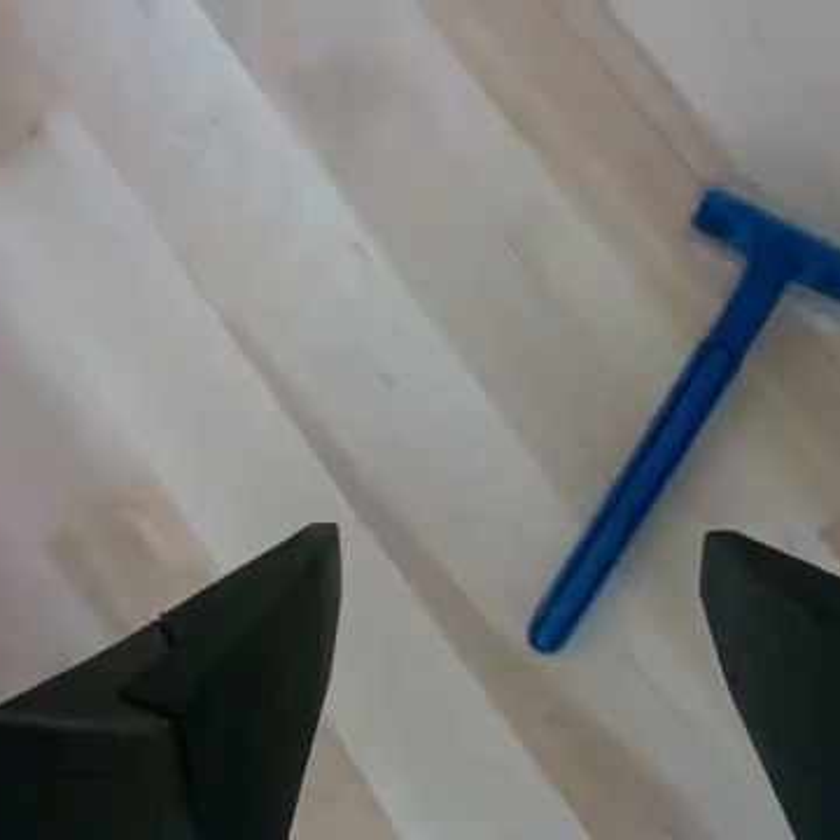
Along the approach direction, how far is the blue stick @ 694,432 past the fingertips? Answer in m. Roughly is fine. Reply in plain English.
Answer: Ignoring sideways offset, the blue stick @ 694,432 is ahead of the fingertips along the gripper's axis by 0.06 m.
How far apart sideways are the gripper tips and the blue stick @ 694,432, and in what direction? Answer in m. Roughly is fine. Reply in plain English.
Answer: Measured sideways from the fingers, the position of the blue stick @ 694,432 is 0.04 m right.
